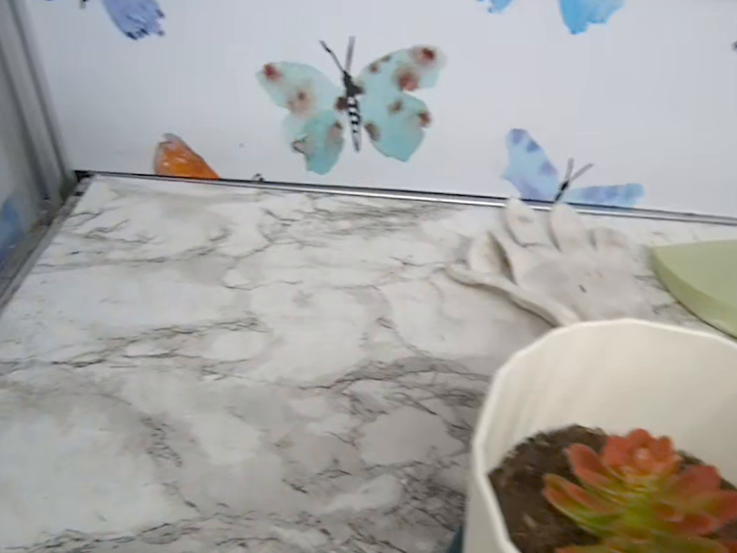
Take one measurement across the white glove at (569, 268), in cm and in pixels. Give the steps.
Actual size ≈ 12.9 cm
Opposite edges: (487, 232), (651, 305)
Size in pixels = √((651 - 487)² + (305 - 232)²) = 180 px
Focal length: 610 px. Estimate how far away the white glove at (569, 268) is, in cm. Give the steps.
Distance from the camera = focal length · actual size / size in pixels = 610 · 12.9 / 180 = 43.7 cm
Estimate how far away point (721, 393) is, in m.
0.238
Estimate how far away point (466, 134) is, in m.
0.543
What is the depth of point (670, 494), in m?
0.206
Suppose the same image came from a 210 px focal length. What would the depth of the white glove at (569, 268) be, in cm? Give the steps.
Distance from the camera = focal length · actual size / size in pixels = 210 · 12.9 / 180 = 15.1 cm
